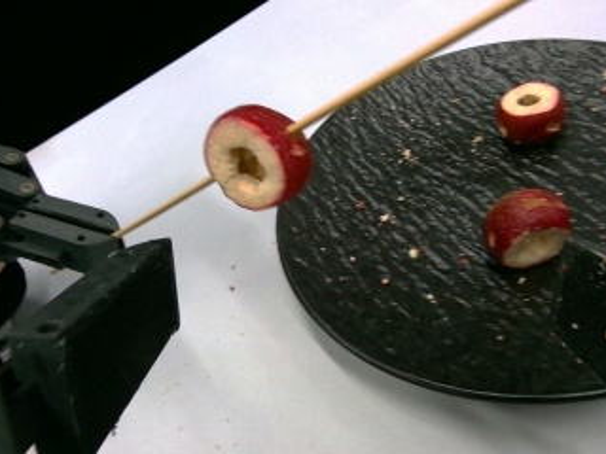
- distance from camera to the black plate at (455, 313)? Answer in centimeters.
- 15.4 centimeters
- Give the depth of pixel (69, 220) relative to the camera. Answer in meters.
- 0.180 meters
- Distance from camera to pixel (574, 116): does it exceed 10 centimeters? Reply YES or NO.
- YES
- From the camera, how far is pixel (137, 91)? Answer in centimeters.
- 47.0 centimeters
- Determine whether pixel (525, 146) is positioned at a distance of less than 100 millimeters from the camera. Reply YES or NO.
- NO
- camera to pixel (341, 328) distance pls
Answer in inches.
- 6.3 inches
